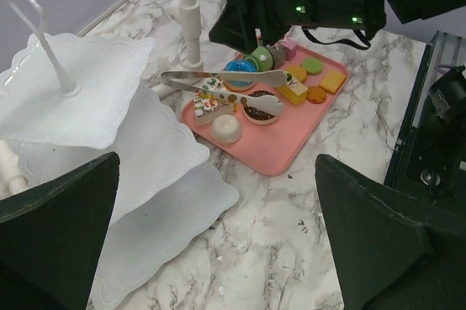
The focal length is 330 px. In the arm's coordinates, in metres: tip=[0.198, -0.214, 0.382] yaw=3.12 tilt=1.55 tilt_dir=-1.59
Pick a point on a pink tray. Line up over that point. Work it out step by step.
Pink tray: at (267, 149)
Going straight down, the gripper lands at: (231, 306)
Gap right in the image ≈ 0.062 m
Gap up in the image ≈ 0.241 m
Image right, in the arm's axes = (cos(yaw), sin(yaw)) = (cos(3.12), sin(3.12)) = (-1.000, 0.022)
Image up, in the arm's axes = (-sin(yaw), cos(yaw)) = (-0.022, -1.000)
Move = gap right · image right + gap up · image up = 0.062 · (-1.000, 0.022) + 0.241 · (-0.022, -1.000) = (-0.067, -0.240) m
New position = tip + move = (0.198, -0.214) + (-0.067, -0.240) = (0.131, -0.454) m
Distance to move = √((-0.067)² + (-0.240)²) = 0.249 m
Already lined up (within 0.02 m)? 0.249 ≥ 0.02, so no
